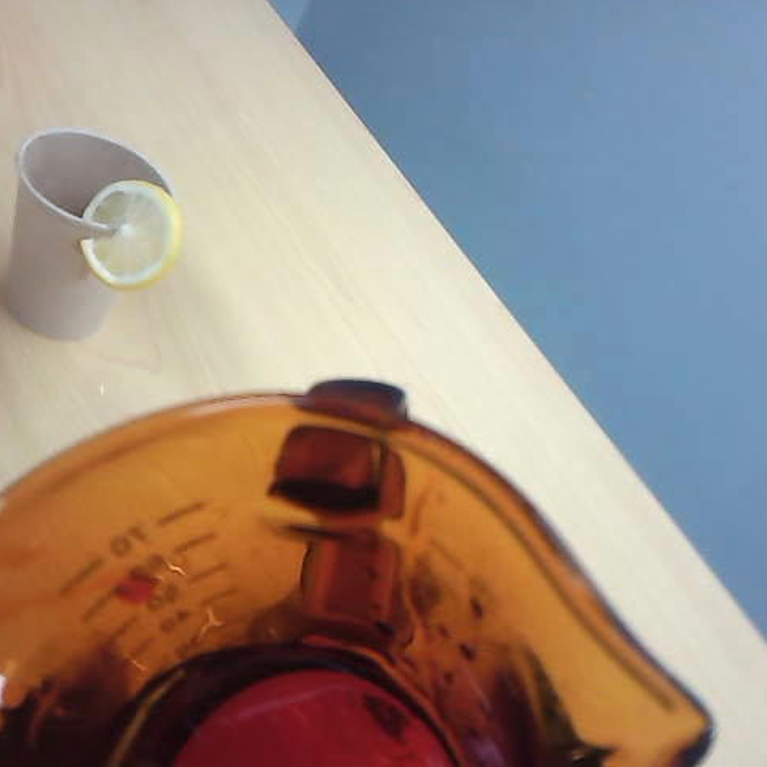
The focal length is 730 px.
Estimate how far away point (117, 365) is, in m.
0.414
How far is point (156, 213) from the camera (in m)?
0.341
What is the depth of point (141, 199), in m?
0.343
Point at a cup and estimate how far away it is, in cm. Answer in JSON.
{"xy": [55, 295], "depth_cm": 37.6}
